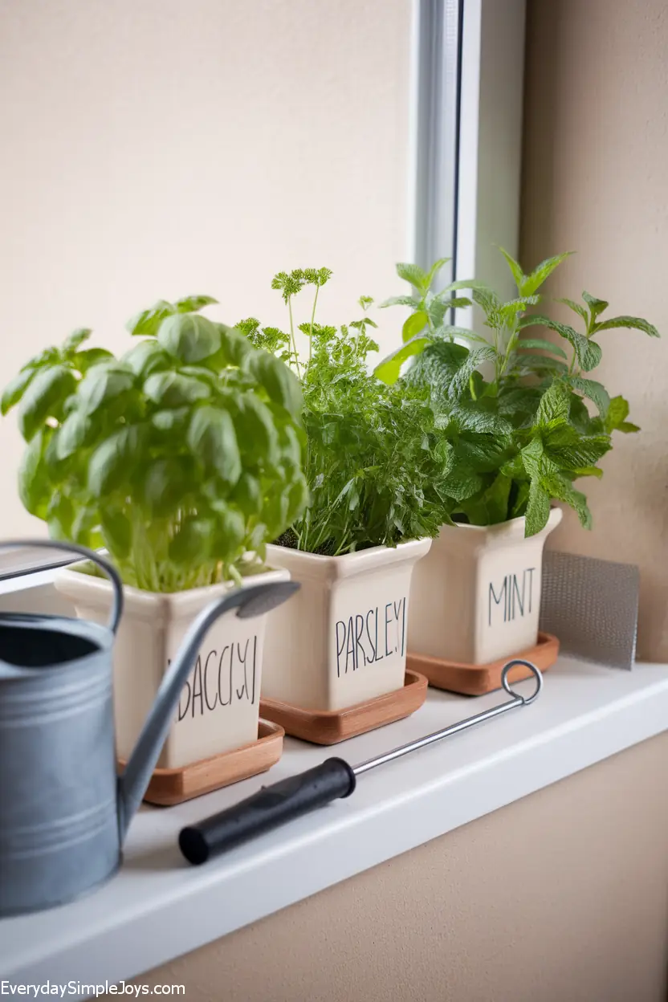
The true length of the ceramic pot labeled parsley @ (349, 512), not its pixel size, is 30.3cm.
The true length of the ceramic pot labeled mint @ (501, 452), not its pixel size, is 32.9cm.
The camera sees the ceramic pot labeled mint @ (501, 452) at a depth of 112.8cm.
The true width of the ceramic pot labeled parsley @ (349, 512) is 10.2cm.
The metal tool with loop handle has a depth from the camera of 93.8cm.
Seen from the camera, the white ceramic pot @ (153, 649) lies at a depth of 91.7cm.
